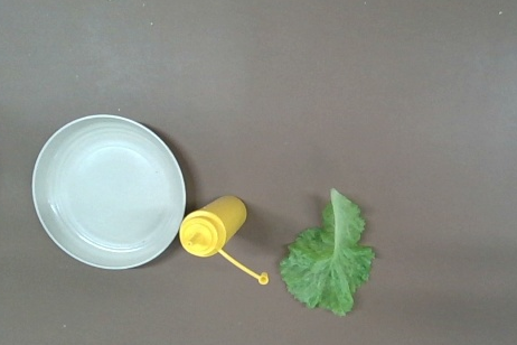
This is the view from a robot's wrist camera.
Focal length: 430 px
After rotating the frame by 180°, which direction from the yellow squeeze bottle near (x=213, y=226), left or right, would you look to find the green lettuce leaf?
left
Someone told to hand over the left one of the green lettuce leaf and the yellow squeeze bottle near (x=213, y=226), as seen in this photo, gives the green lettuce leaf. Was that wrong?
yes
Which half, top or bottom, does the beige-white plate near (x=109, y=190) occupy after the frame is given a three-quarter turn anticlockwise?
top
